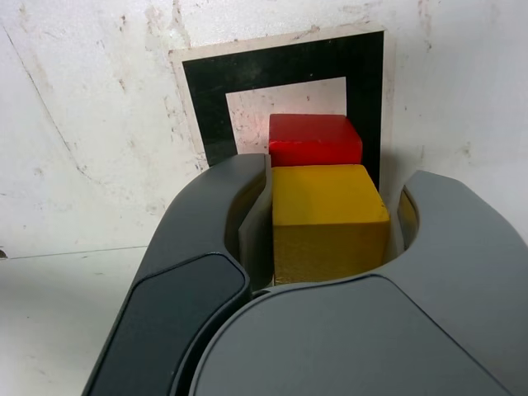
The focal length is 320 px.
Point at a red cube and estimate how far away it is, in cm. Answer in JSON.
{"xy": [303, 139], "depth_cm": 13.8}
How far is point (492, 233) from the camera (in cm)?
7.4
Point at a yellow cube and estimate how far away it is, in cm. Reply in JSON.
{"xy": [314, 202], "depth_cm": 11.3}
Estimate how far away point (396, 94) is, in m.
0.17
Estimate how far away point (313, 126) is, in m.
0.15
